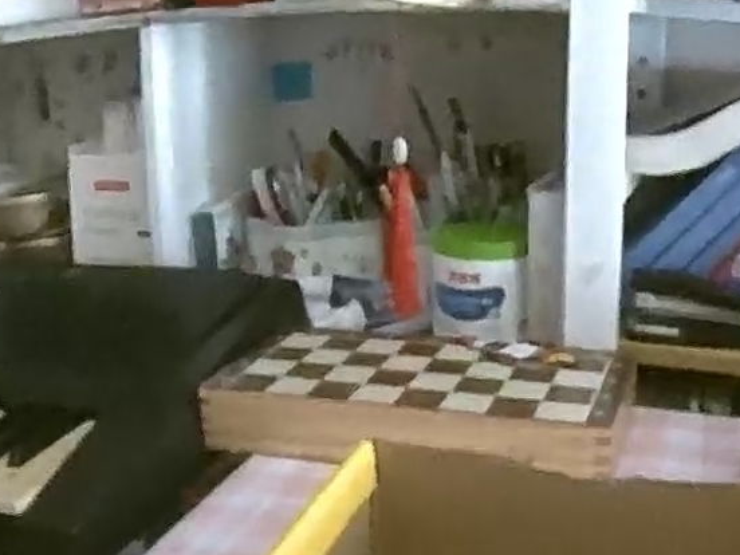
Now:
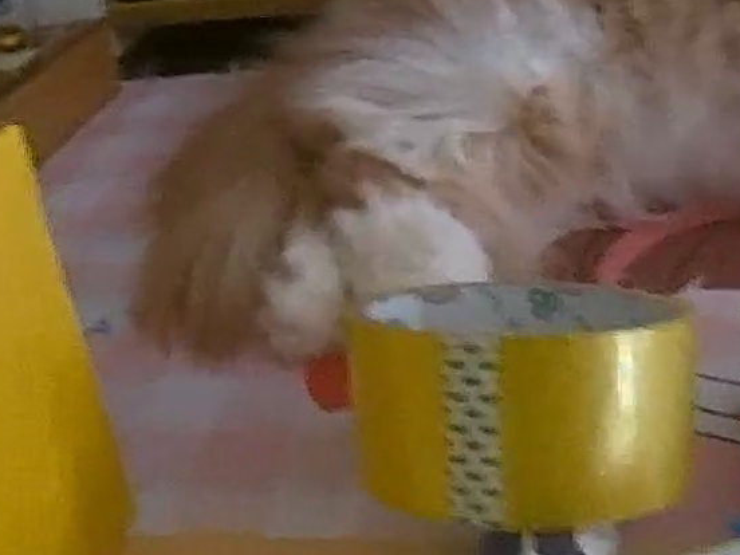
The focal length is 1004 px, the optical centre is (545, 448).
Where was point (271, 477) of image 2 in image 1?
out of view
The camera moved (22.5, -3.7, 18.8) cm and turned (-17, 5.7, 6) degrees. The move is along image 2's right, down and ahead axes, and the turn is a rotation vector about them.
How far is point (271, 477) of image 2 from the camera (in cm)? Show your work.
Same point in image 1: out of view, so can't triangulate
Depth ≈ 27.2 cm
